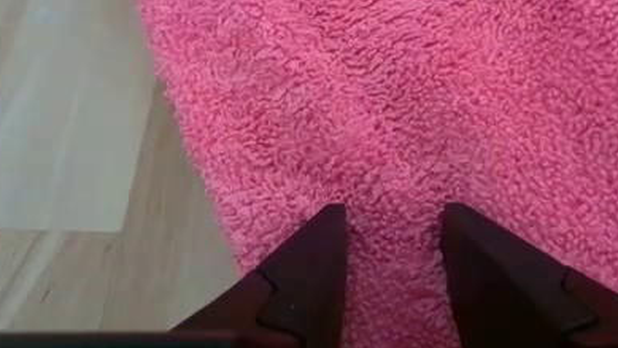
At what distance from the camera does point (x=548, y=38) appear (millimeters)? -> The camera is 120 mm from point (x=548, y=38).
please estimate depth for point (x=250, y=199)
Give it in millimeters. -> It's roughly 119 mm from the lens.
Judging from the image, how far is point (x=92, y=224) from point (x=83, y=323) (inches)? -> Estimated: 1 in.
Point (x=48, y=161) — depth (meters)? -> That's 0.14 m.
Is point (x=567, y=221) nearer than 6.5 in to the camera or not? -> yes
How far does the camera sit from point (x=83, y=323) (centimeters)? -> Roughly 12 cm from the viewpoint.
